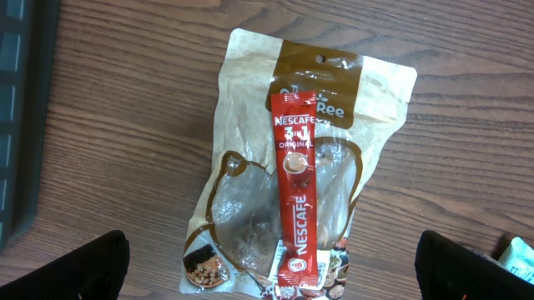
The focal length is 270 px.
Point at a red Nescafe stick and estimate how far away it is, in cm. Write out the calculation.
Position in the image: (294, 107)
Edges: (279, 189), (315, 189)
Size in the image = 315 − 279 = 36 px
Physical size ≈ 2.7 cm
Distance = focal length × physical size / size in the image = 270 × 2.7 / 36 = 20.2 cm
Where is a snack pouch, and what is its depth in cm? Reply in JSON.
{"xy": [360, 84], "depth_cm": 21.7}
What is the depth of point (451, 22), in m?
0.218
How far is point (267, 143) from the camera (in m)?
0.211
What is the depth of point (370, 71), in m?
0.220
